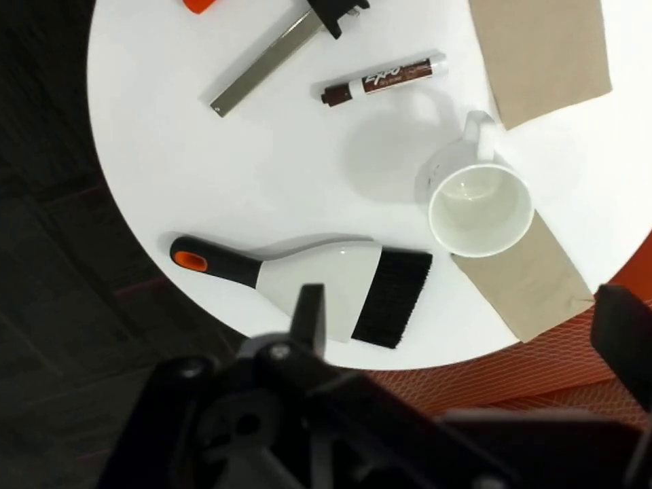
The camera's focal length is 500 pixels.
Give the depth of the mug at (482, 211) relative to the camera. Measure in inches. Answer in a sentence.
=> The depth of the mug at (482, 211) is 20.0 in.
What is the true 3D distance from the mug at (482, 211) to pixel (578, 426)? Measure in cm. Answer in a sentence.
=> Measured in 3D, the distance from the mug at (482, 211) to pixel (578, 426) is 43.9 cm.
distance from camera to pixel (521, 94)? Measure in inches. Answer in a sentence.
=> From where the picture was taken, pixel (521, 94) is about 18.5 in away.
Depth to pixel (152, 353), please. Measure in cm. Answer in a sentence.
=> Relative to the camera, pixel (152, 353) sits at a depth of 166.9 cm.
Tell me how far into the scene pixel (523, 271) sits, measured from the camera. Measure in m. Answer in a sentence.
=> Pixel (523, 271) has a depth from the camera of 0.582 m.
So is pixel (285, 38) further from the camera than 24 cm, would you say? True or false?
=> True
